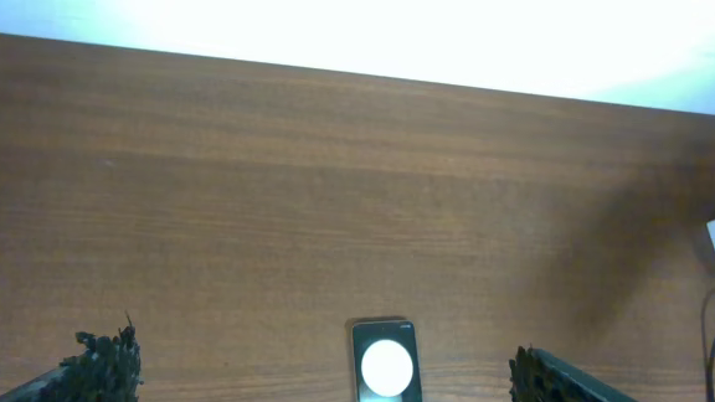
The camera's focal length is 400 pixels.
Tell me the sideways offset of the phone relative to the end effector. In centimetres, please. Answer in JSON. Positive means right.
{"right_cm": 5.6}

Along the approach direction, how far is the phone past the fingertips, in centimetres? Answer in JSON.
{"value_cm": 23.9}

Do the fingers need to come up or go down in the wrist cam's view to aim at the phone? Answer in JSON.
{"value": "down"}

